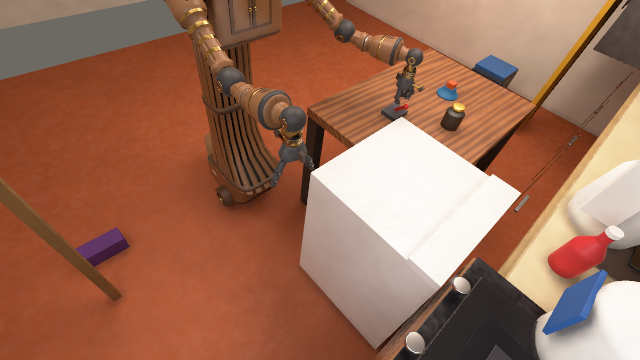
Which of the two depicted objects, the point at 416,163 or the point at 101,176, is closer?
the point at 416,163

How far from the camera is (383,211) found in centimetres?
119.1

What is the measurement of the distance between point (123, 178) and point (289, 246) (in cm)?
125.9

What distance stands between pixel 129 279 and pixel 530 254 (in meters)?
1.924

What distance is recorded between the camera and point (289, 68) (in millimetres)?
3286

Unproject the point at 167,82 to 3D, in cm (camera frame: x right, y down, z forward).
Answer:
(-140.3, -89.7, 292.9)

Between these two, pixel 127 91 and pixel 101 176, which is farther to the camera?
pixel 127 91

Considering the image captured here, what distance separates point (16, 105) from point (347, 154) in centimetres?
284.3

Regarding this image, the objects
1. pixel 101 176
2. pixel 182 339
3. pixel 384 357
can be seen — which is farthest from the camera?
pixel 101 176

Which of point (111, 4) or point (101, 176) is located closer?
point (101, 176)

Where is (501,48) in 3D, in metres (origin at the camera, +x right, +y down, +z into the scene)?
(1.904, -1.379, 3.339)

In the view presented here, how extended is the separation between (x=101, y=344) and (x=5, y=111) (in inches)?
84.18

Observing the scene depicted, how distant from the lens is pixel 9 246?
1822 mm

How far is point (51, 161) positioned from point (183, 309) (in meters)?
1.508

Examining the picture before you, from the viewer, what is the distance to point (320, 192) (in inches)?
50.97

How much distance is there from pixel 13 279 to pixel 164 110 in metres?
1.522

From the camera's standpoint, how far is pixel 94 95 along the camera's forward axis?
8.899 feet

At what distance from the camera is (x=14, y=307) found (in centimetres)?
162.7

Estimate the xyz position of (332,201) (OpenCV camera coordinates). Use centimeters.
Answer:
(4.9, 8.5, 125.7)

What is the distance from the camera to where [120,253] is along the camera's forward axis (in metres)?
1.864

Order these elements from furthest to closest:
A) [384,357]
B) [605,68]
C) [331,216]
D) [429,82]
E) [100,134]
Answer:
[605,68]
[100,134]
[429,82]
[331,216]
[384,357]

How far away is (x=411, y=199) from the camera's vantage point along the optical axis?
1.241 meters

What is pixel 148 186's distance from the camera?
2182mm
